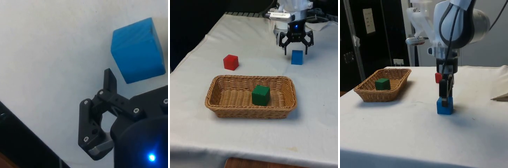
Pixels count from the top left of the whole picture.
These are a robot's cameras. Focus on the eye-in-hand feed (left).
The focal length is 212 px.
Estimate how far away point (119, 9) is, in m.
0.247
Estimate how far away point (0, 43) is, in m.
0.294
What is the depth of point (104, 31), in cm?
26.6
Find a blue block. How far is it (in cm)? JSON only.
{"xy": [138, 50], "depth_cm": 22.0}
